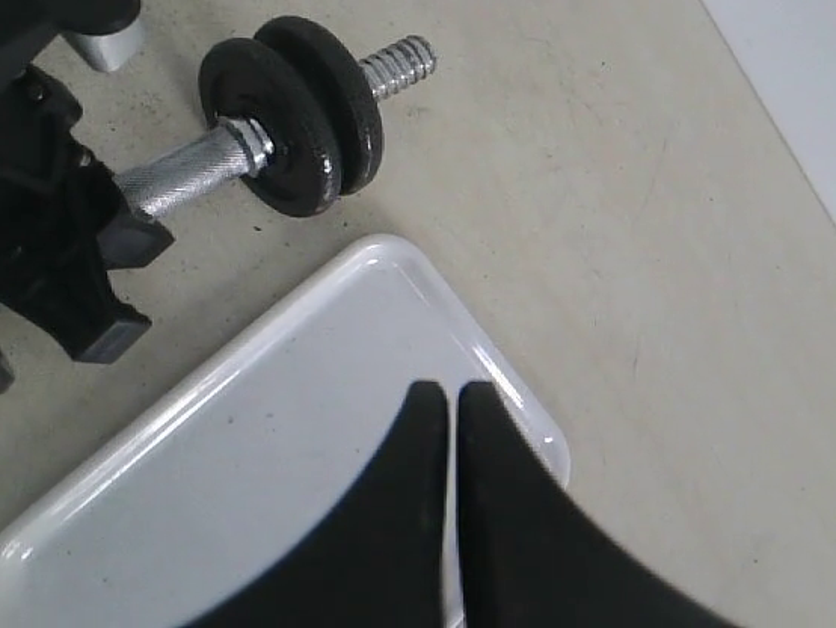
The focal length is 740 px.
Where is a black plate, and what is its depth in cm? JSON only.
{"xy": [344, 85], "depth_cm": 29.1}
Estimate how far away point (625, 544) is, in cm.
46.5
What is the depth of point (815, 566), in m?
0.526
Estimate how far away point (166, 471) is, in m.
0.363
